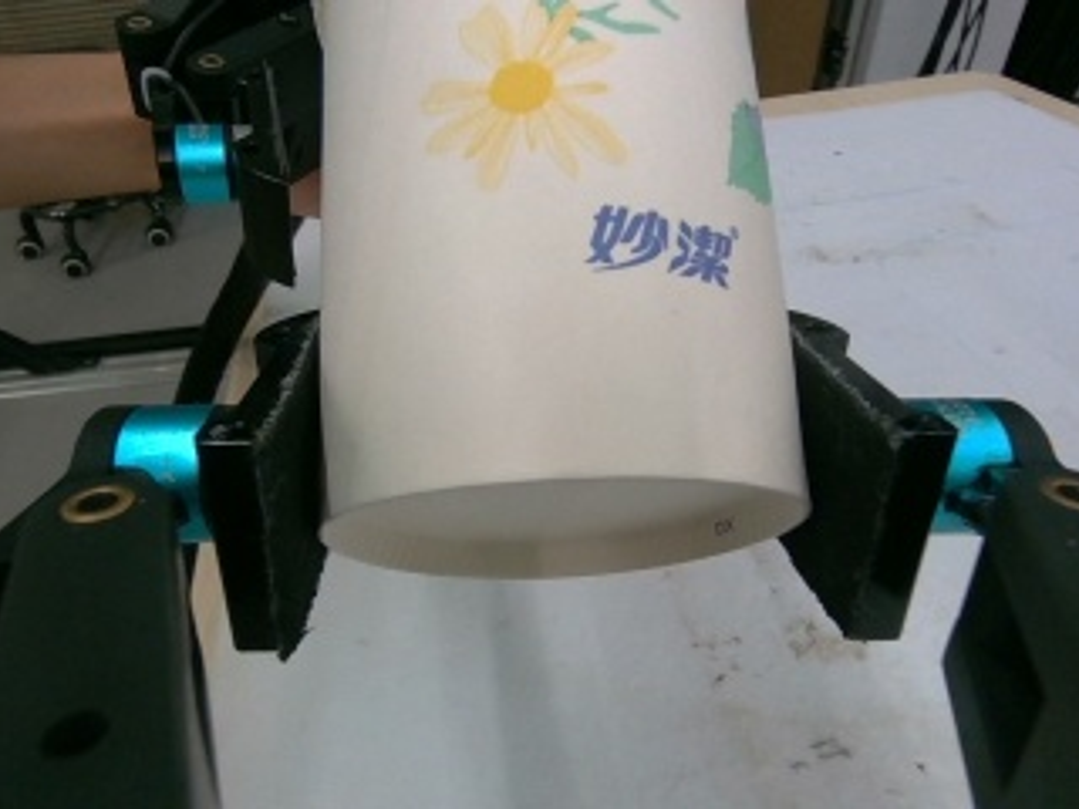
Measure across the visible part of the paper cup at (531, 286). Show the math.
Real size ≈ 5.4 cm
Opposite edges: (325, 289), (780, 283)
Apparent size = √((780 − 325)² + (289 − 283)²) = 455 px
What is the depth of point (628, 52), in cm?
8.0
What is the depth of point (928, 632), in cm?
20.7
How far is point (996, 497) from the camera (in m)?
0.073
